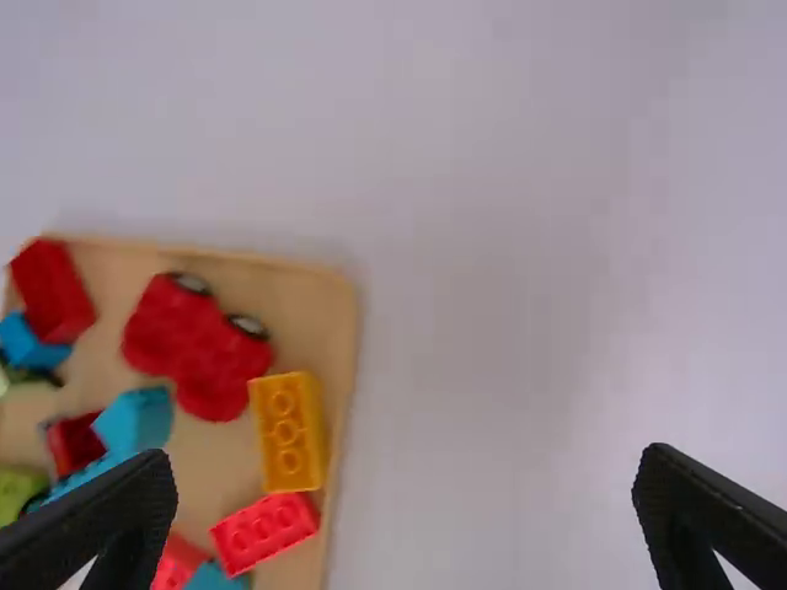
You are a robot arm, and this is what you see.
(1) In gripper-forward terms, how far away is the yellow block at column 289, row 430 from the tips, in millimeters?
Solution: 139 mm
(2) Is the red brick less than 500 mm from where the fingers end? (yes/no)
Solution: yes
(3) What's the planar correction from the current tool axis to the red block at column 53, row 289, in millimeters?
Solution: 234 mm to the left / 60 mm down
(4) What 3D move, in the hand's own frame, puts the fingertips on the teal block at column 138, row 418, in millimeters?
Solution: 156 mm to the left / 113 mm down / 150 mm forward
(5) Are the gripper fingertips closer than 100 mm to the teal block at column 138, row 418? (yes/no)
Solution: no
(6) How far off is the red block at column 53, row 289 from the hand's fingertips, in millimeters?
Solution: 325 mm
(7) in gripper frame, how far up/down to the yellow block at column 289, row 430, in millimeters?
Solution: 111 mm down
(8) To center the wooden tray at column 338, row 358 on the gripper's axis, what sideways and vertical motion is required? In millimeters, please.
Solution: 39 mm to the left / 82 mm down
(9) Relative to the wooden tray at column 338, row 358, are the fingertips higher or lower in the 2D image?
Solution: lower
